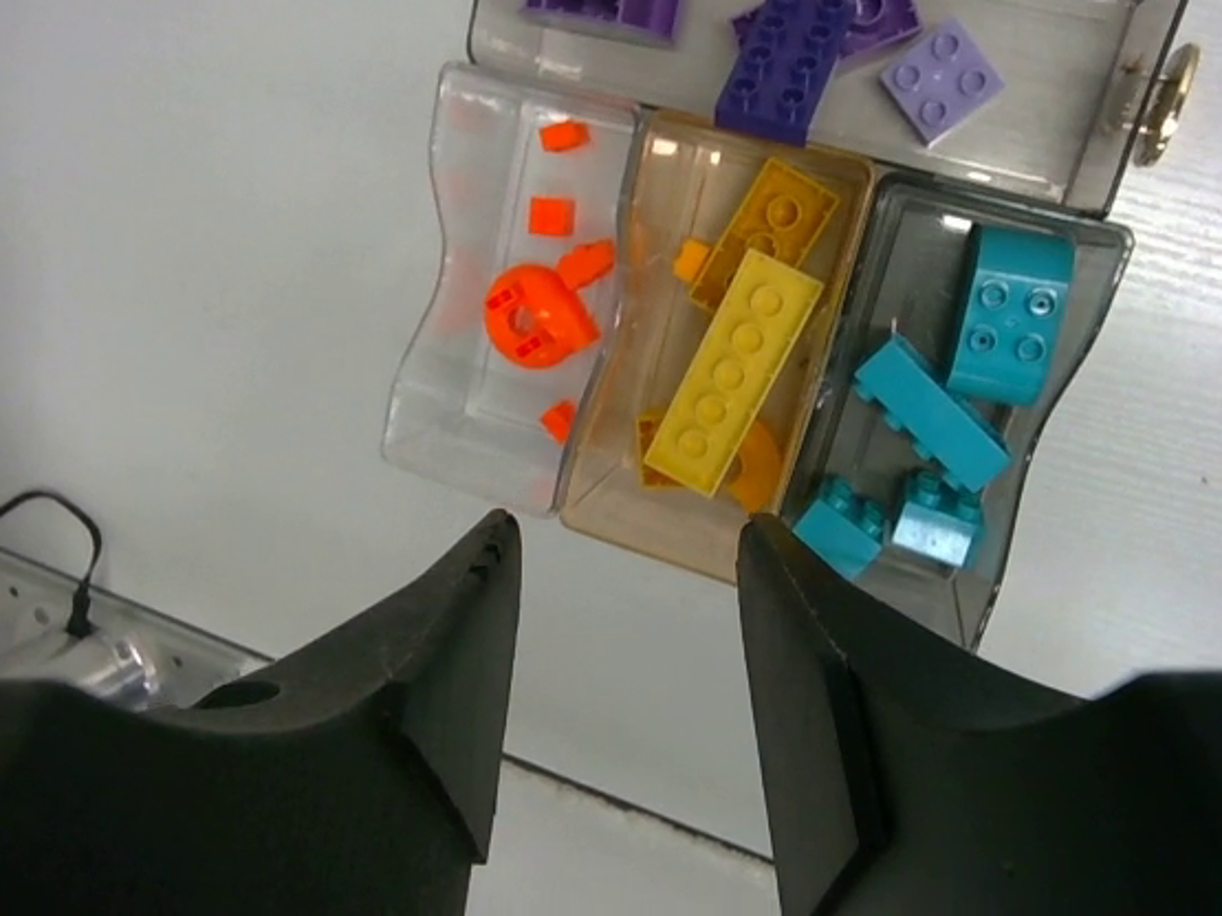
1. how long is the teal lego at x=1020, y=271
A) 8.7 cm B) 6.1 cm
B)
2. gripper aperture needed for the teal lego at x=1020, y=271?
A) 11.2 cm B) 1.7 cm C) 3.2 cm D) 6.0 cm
C)
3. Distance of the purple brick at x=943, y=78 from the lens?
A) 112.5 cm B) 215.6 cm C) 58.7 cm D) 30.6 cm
D)
